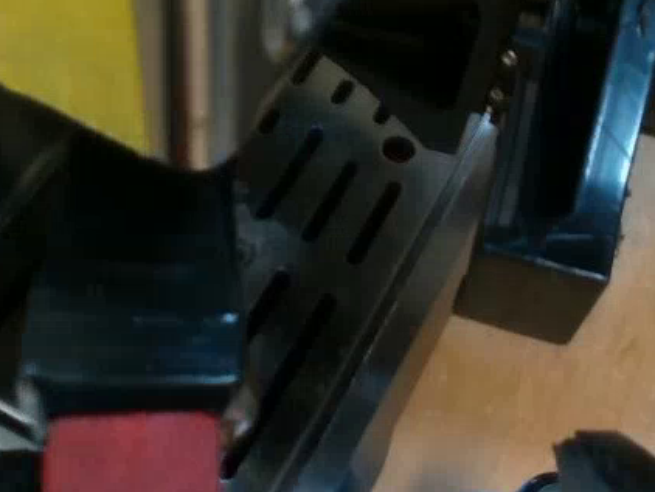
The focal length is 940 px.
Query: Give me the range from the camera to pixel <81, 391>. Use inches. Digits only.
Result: 3.9
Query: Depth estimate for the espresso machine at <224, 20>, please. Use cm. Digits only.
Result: 7.8
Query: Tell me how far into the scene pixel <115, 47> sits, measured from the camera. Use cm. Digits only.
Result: 7.9
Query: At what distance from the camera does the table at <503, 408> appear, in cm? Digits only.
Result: 33.2
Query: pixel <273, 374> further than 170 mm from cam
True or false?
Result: true
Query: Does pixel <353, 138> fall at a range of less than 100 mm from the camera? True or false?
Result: false
